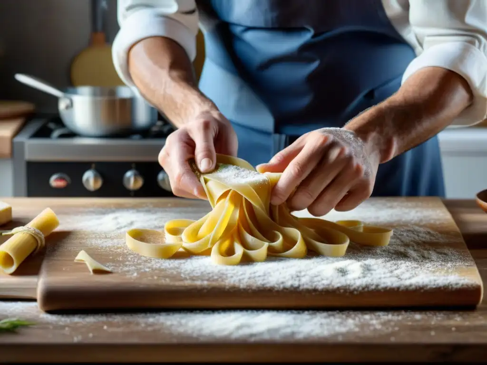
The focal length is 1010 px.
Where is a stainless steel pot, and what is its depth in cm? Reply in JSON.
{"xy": [98, 108], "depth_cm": 208.3}
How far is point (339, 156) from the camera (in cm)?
135.4
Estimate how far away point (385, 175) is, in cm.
177.1
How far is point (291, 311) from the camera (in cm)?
122.2
